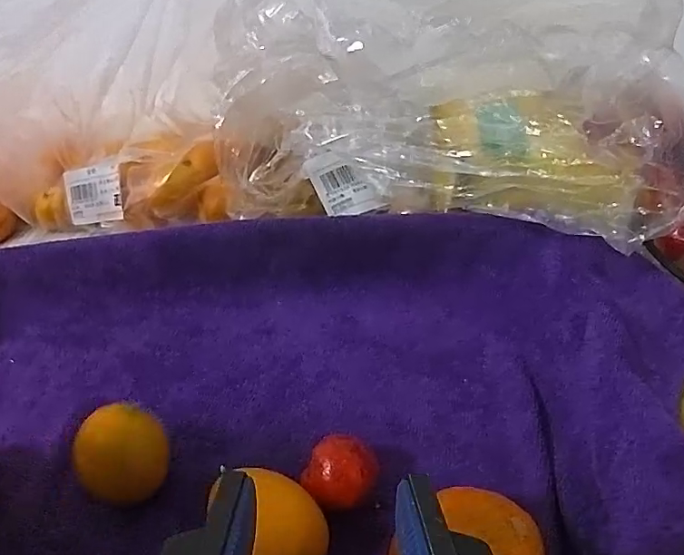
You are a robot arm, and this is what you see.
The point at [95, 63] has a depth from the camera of 0.25 m.
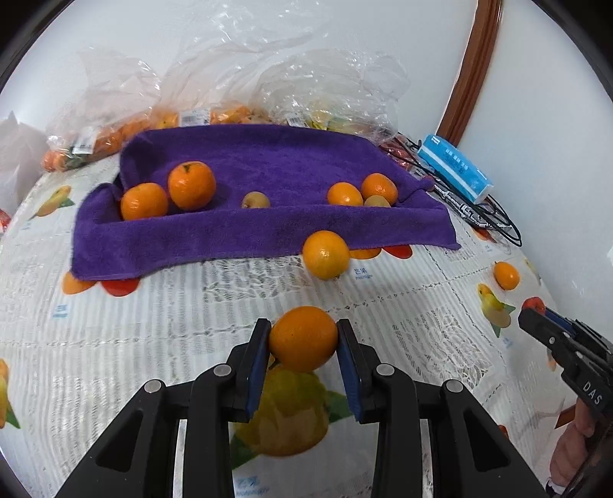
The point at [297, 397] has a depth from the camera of 0.11 m.
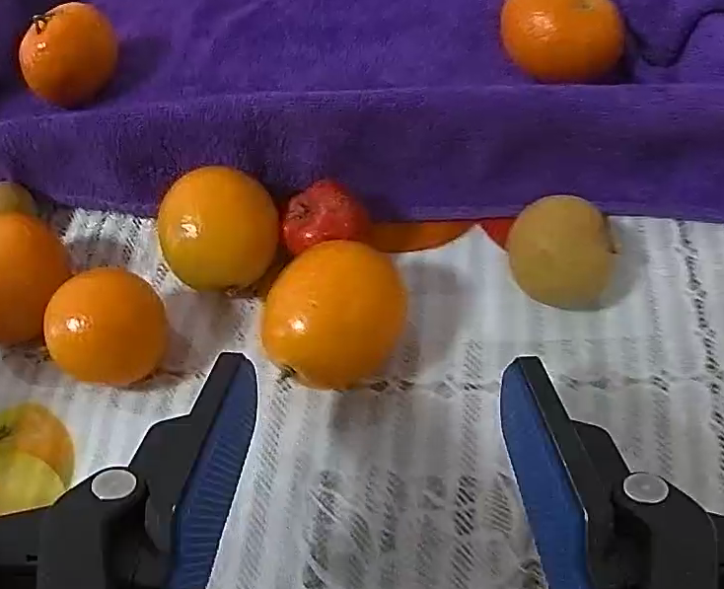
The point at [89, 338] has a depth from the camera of 0.14 m.
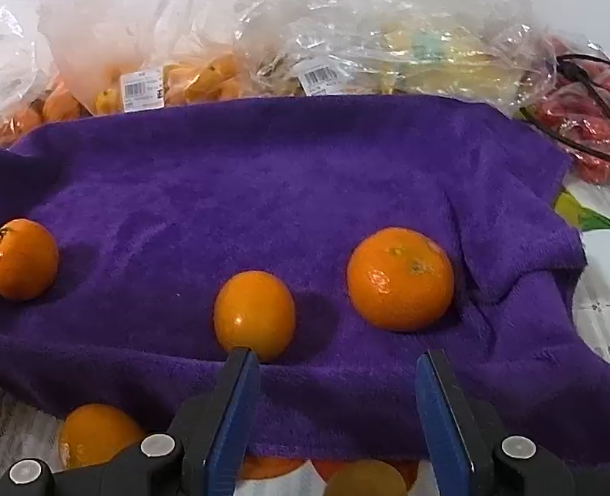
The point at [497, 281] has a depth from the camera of 0.17 m.
